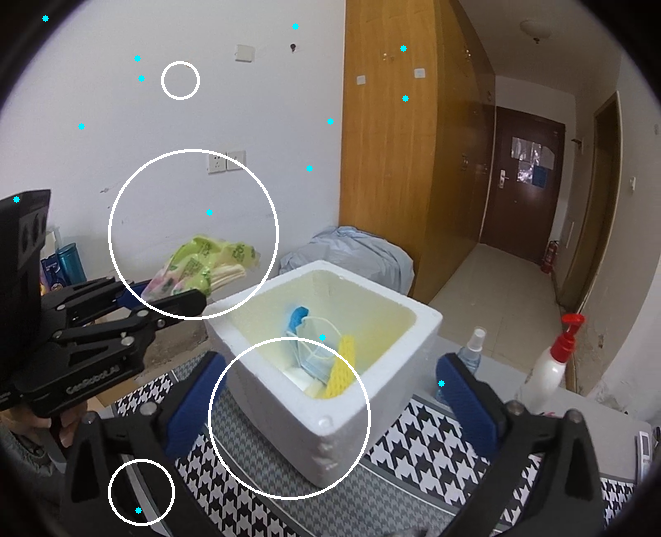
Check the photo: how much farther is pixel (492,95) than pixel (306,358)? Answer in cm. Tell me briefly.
166.8 centimetres farther.

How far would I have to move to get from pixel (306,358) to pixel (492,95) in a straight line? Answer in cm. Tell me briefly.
Estimated: 355.5 centimetres.

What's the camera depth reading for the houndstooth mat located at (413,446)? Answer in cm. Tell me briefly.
Approximately 25.6 centimetres.

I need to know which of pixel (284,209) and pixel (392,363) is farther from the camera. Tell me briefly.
Probably pixel (284,209).

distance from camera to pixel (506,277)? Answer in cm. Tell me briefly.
232.7 centimetres.

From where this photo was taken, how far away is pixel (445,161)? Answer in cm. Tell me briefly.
120.8 centimetres from the camera.

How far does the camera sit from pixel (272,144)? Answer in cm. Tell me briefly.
Estimated at 105.4 centimetres.

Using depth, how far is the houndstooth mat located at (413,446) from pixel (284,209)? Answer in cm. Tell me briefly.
121.5 centimetres

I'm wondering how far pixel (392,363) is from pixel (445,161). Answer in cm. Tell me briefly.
Around 139.8 centimetres, point to point.

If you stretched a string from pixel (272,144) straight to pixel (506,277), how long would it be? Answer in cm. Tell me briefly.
My estimate is 264.1 centimetres.

